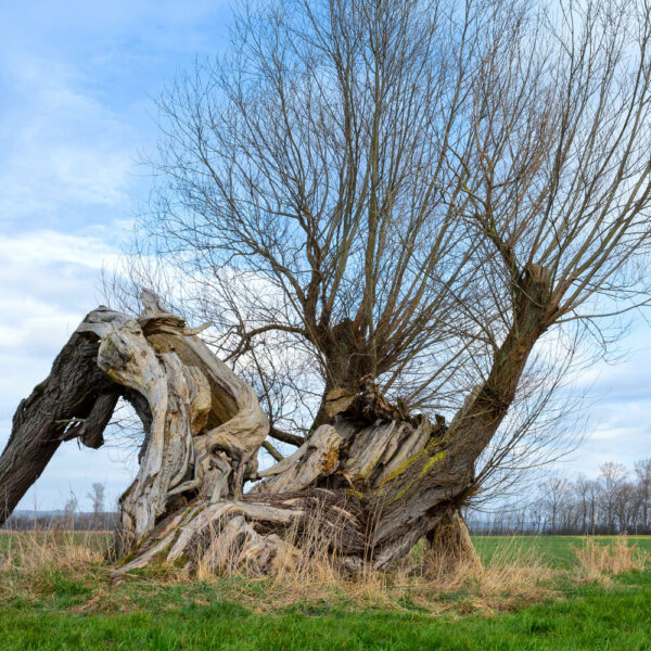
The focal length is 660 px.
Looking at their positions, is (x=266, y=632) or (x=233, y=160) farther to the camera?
(x=233, y=160)

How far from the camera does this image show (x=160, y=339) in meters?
9.59

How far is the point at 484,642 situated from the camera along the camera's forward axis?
474 cm

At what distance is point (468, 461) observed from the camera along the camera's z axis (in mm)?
8516

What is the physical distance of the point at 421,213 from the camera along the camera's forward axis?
440 inches

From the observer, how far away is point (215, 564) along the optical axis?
6426 millimetres

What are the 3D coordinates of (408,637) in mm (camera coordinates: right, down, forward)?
(601, 2260, 4758)

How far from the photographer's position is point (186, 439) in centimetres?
798

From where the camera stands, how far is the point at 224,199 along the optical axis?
11.7 m

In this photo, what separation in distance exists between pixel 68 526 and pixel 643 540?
27.3m

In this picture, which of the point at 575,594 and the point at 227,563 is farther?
the point at 575,594

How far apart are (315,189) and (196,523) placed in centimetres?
674

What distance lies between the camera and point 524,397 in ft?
28.7

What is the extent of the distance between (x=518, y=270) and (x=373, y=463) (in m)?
3.18

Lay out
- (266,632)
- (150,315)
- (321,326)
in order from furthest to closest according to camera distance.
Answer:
(321,326) > (150,315) > (266,632)

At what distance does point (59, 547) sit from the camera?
6.79 m

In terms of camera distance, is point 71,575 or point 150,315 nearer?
point 71,575

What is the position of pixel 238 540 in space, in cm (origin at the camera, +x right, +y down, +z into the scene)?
(-91, 224, 682)

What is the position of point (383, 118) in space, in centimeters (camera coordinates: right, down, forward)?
(100, -358, 1136)

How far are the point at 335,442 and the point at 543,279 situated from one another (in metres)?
3.43

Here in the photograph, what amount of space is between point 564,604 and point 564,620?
96 centimetres

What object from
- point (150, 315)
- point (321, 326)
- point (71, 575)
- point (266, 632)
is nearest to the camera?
point (266, 632)

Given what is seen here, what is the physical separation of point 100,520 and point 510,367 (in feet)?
17.6
